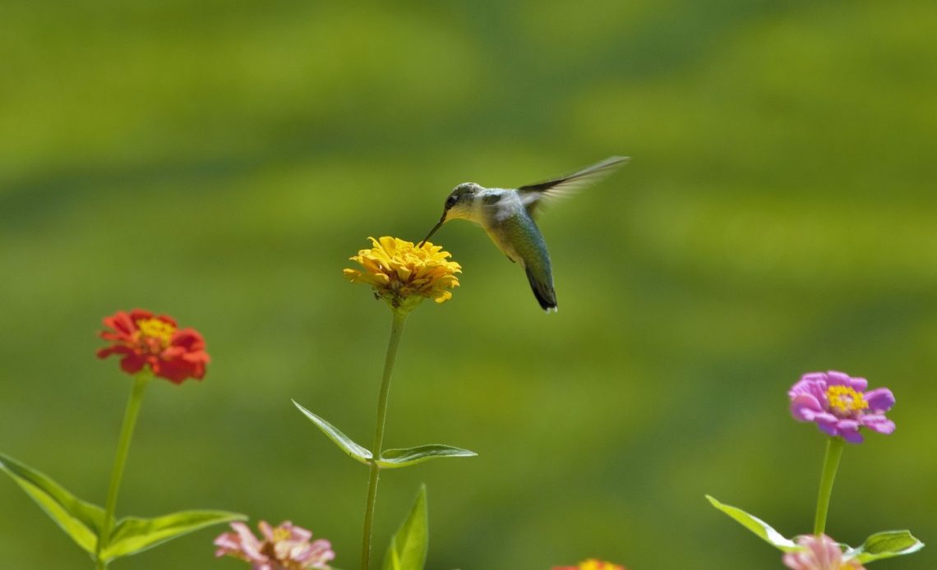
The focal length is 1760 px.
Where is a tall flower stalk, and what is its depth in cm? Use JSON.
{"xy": [380, 433], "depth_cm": 71.0}
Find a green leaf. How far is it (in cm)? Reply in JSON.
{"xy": [159, 530], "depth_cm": 67.0}
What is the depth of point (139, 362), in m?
0.662
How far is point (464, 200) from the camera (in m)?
0.939
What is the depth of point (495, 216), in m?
0.964
